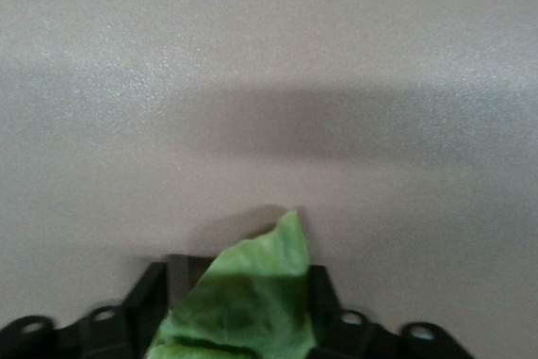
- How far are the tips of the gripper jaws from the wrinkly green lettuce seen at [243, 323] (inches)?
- 0.8 inches.
